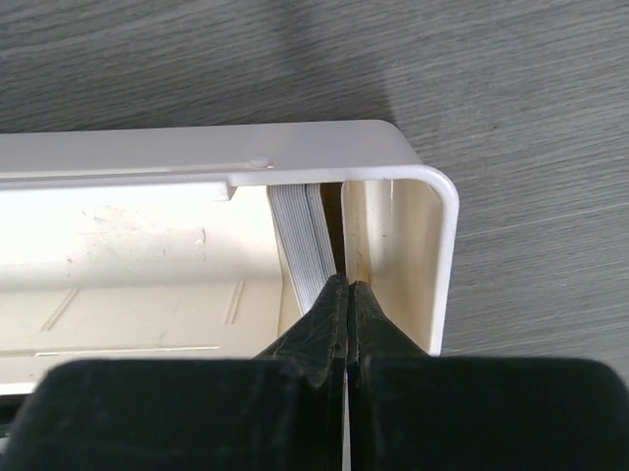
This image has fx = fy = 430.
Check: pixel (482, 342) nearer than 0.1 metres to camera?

No.

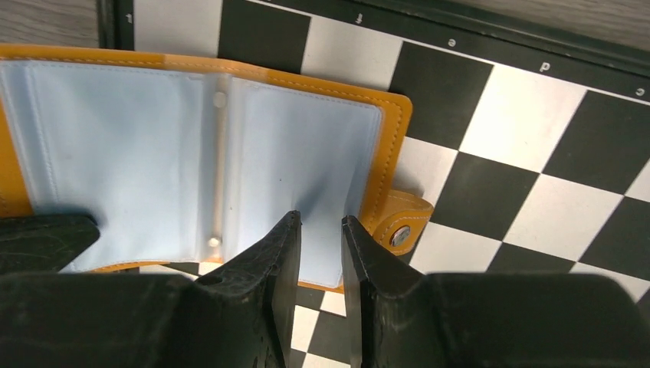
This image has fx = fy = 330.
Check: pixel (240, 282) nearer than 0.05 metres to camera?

No.

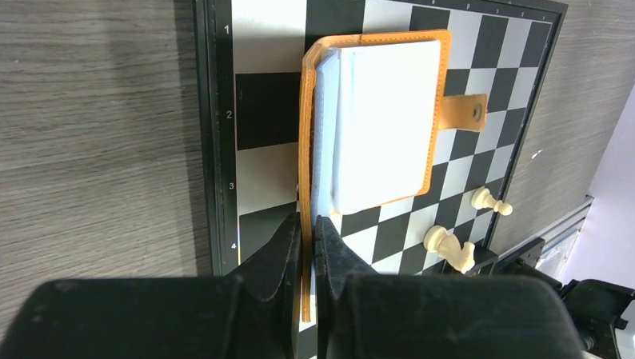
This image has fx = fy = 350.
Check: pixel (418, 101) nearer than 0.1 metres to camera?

No.

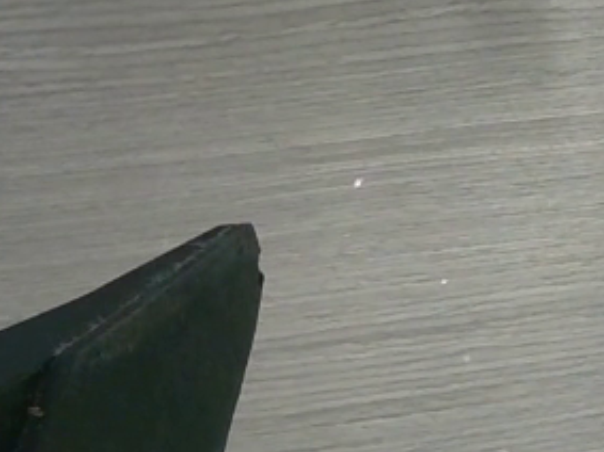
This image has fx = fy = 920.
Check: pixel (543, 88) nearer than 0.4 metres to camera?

Yes.

